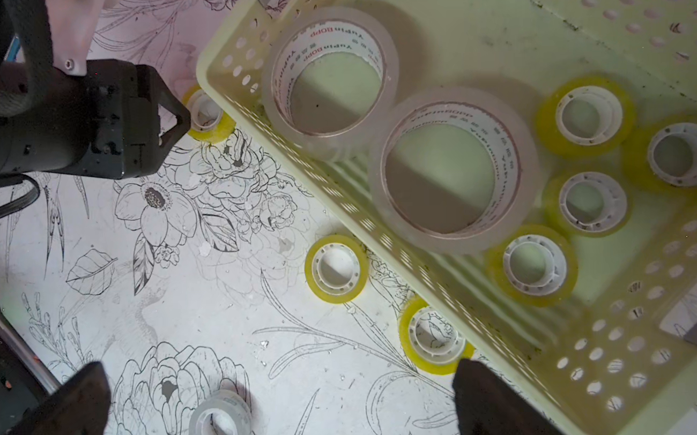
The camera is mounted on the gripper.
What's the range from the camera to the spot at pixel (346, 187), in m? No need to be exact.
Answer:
~0.29 m
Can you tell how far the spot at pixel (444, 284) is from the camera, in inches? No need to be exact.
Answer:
~11 in
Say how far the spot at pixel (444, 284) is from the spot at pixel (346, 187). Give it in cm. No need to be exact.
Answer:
~9 cm
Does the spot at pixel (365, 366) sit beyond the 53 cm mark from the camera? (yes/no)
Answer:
no
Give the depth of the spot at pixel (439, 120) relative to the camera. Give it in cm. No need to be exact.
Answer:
~27 cm
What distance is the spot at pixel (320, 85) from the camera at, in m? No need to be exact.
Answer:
~0.29 m
